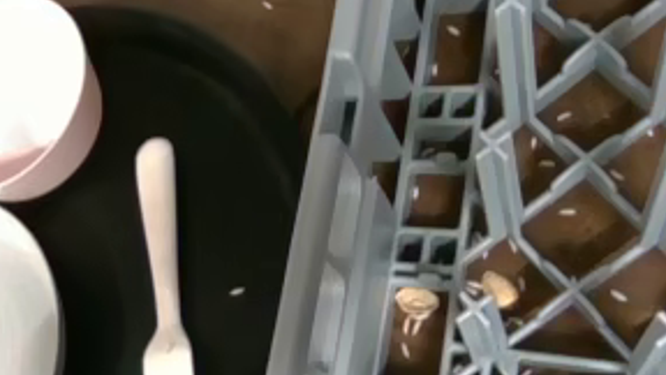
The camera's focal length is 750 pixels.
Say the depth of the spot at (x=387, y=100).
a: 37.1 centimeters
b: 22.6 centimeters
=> a
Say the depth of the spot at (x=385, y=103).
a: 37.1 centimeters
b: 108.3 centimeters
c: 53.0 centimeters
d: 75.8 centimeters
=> a
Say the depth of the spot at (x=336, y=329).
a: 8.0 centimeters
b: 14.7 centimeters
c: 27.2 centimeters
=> c
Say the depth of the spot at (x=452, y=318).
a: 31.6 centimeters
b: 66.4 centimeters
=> a
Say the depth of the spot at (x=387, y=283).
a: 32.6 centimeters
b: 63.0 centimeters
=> a
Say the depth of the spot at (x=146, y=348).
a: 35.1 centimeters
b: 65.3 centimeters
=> a
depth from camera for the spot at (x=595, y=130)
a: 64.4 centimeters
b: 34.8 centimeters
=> b
